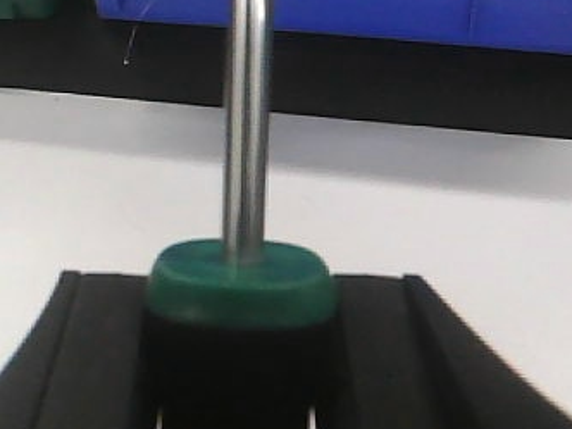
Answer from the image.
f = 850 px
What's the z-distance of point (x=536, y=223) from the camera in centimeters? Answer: 60.9 centimetres
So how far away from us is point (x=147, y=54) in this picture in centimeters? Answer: 70.9 centimetres
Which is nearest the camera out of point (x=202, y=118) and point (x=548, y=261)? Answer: point (x=548, y=261)
